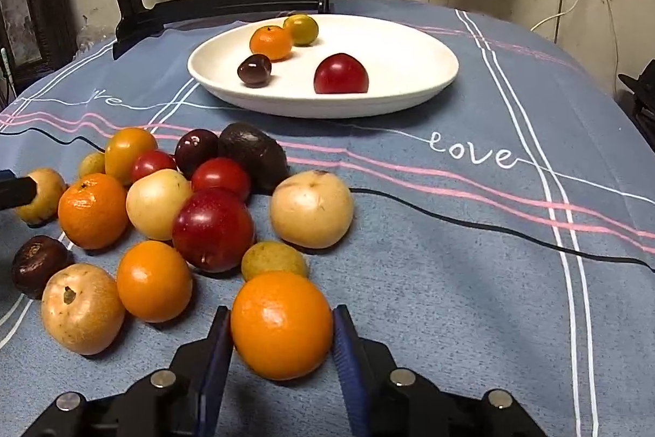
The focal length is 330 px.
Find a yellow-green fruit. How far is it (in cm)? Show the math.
Pixel: (263, 257)
Edges: (242, 261), (304, 258)
Size in pixels = sqrt((304 - 242)^2 + (261 - 258)^2) = 62 px
True size ≈ 2.7 cm
Depth = focal length * true size / size in pixels = 330 * 2.7 / 62 = 14.4 cm
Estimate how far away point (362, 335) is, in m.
0.130
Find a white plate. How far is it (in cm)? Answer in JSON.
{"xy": [410, 66], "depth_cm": 28.4}
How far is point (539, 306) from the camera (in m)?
0.124
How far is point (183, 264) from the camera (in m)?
0.139
